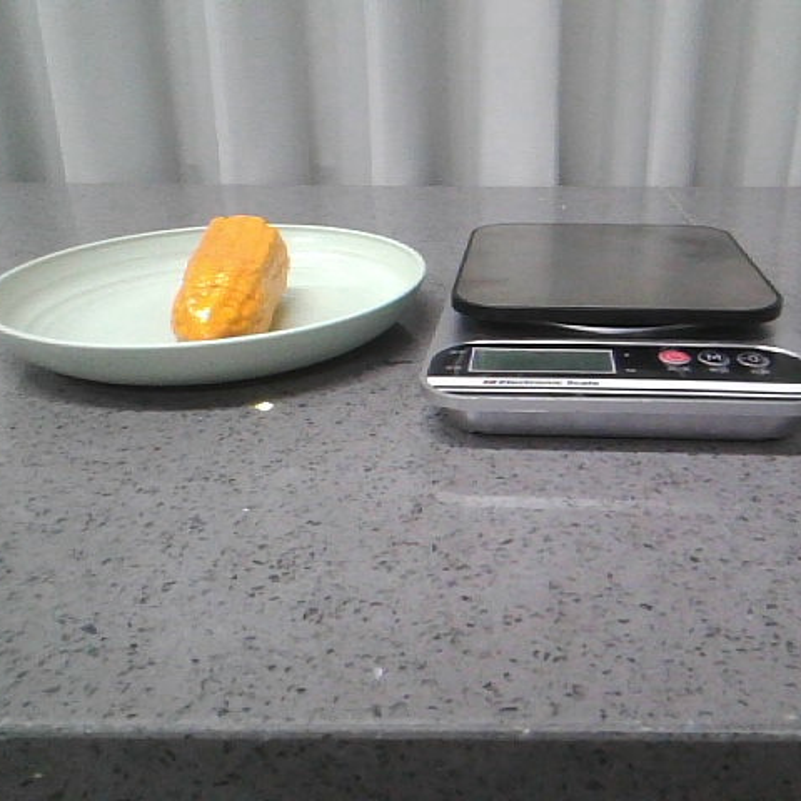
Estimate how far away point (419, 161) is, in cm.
78.1
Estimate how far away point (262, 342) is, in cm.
31.3
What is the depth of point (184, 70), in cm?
80.8
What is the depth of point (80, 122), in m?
0.747
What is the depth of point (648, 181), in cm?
76.6
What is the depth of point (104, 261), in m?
0.443
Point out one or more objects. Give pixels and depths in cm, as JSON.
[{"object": "silver black kitchen scale", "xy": [609, 331], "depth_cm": 33.1}, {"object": "white pleated curtain", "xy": [69, 92], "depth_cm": 73.5}]
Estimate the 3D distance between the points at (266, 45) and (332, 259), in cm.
37.6
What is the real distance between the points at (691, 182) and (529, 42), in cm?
20.8
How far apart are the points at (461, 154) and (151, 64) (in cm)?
30.2
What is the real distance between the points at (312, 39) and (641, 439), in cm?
66.7
